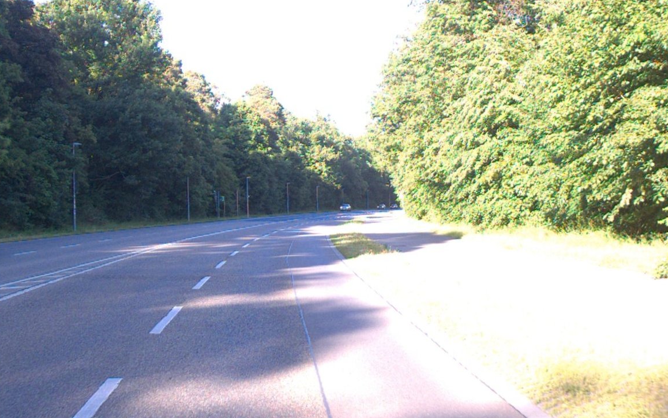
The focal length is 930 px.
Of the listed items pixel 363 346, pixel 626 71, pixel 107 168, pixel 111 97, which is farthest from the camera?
pixel 107 168

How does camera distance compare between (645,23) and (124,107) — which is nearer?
(645,23)

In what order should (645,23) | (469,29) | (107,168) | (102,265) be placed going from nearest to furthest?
(645,23) → (102,265) → (469,29) → (107,168)

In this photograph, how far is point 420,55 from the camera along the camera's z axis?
161 feet

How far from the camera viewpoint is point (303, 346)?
33.0 feet

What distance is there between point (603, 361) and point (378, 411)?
2955mm

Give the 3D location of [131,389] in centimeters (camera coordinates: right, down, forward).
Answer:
(-167, 141, 759)

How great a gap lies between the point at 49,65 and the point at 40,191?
9.54 meters

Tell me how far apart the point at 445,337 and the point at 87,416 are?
5.47 m

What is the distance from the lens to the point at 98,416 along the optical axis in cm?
664

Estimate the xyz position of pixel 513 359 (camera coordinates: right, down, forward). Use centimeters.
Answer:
(180, 144, 947)

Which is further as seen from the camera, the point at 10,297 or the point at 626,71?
the point at 626,71

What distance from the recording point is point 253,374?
8380 mm

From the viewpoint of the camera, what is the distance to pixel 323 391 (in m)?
7.73

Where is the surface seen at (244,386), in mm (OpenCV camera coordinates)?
(-760, 1435, 7887)

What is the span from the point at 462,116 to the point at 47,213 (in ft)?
84.5

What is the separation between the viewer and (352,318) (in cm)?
1286

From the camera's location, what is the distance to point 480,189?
4143 cm

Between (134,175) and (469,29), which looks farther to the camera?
(134,175)

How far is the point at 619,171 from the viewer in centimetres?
2471

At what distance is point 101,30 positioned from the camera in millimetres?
68560

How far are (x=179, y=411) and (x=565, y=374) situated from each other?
3.65 metres

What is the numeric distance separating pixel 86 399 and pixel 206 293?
8599 mm
